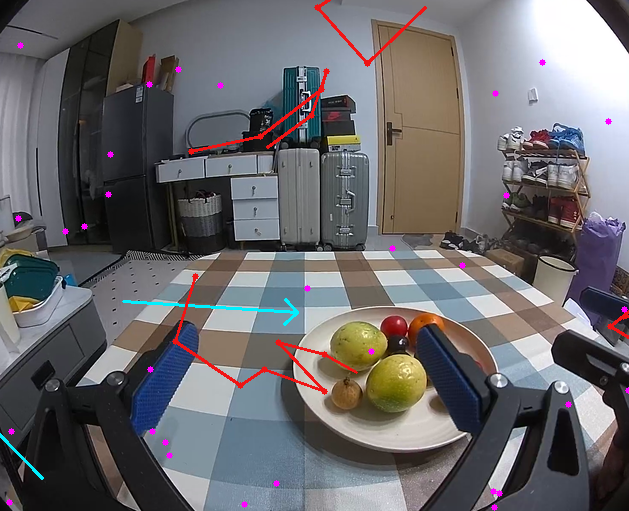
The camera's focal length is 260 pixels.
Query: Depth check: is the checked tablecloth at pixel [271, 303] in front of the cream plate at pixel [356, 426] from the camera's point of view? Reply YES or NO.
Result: NO.
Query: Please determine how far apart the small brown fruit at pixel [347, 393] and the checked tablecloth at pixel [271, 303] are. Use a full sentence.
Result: The distance from the small brown fruit at pixel [347, 393] to the checked tablecloth at pixel [271, 303] is 25.1 cm.
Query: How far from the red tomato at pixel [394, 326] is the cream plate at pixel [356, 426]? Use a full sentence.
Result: In the real scene, the cream plate at pixel [356, 426] and the red tomato at pixel [394, 326] are separated by 14.7 cm, point to point.
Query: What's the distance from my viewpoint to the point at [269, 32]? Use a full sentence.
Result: The depth at the point at [269, 32] is 228.2 cm.
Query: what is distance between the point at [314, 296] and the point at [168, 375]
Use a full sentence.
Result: The point at [314, 296] and the point at [168, 375] sit about 39.9 cm from each other.
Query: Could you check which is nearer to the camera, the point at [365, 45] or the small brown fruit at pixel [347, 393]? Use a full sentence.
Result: In the comparison between the point at [365, 45] and the small brown fruit at pixel [347, 393], the closer to the camera is the small brown fruit at pixel [347, 393].
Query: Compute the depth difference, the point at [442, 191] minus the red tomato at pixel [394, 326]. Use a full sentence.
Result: The difference in camera distance, the point at [442, 191] minus the red tomato at pixel [394, 326], is 271.4 cm.
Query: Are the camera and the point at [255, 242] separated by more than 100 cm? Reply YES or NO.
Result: YES.
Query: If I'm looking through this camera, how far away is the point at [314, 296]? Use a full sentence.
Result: The camera is separated from the point at [314, 296] by 47.3 cm.
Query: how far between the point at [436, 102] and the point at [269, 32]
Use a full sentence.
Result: The Euclidean distance from the point at [436, 102] to the point at [269, 32] measures 225.8 cm.
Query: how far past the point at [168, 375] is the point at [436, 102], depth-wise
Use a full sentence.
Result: The camera's distance to the point at [436, 102] is greater than its distance to the point at [168, 375] by 256.8 cm.
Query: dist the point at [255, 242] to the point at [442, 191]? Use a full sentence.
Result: In the real scene, the point at [255, 242] and the point at [442, 191] are separated by 241.1 cm, point to point.
